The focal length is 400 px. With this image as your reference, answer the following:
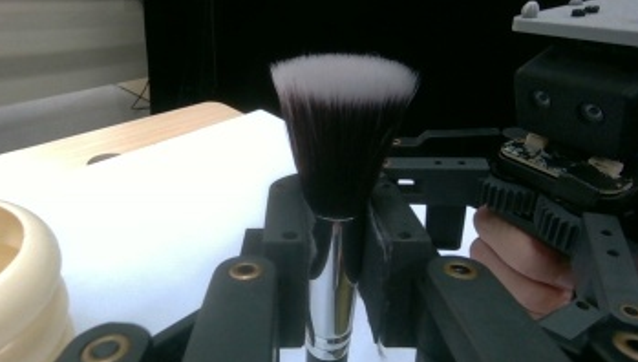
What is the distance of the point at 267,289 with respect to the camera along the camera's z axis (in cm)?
6.4

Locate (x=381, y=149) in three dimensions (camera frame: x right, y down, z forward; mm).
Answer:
(12, -6, 79)

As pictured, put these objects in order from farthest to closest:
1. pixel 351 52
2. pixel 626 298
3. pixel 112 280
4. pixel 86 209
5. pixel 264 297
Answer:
pixel 351 52
pixel 86 209
pixel 112 280
pixel 626 298
pixel 264 297

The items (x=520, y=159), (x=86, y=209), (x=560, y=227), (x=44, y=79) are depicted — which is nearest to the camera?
(x=560, y=227)

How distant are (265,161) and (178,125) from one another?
0.544 feet

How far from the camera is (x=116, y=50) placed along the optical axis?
5.097 ft

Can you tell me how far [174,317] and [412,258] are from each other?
0.249 m

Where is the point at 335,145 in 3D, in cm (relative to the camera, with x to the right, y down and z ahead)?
(0.3, -0.7, 7.7)

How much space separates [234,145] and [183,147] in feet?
0.214

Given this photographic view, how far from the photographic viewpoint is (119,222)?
1.121 feet

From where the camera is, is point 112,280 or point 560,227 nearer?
point 560,227

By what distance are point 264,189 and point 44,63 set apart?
134.7 centimetres

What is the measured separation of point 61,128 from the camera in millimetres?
1642

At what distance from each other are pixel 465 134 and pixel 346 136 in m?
0.137

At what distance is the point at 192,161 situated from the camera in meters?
0.453

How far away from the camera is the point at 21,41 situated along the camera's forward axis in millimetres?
1237

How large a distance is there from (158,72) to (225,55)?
0.239 m

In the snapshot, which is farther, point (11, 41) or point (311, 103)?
point (11, 41)

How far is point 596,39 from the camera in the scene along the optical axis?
5.32 inches

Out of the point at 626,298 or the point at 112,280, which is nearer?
the point at 626,298

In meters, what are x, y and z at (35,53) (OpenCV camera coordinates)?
(-0.975, -0.437, 1.293)

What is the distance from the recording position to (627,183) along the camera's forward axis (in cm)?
15.2

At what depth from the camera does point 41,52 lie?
51.43 inches
